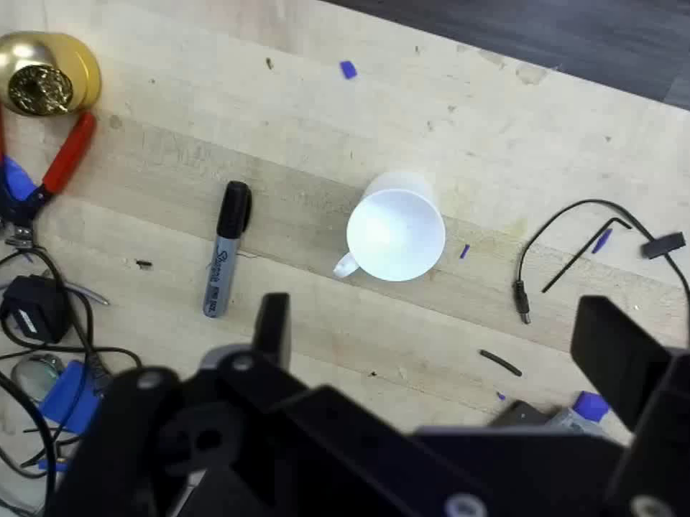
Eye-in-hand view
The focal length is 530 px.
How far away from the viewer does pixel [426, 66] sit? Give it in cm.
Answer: 42.2 centimeters
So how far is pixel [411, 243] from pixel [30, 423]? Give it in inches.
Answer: 20.7 inches
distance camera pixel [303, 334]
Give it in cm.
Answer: 53.1 centimeters
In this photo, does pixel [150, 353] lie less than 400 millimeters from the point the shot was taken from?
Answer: no
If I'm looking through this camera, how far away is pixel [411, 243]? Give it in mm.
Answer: 394 millimeters
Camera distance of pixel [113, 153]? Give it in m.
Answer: 0.483 meters
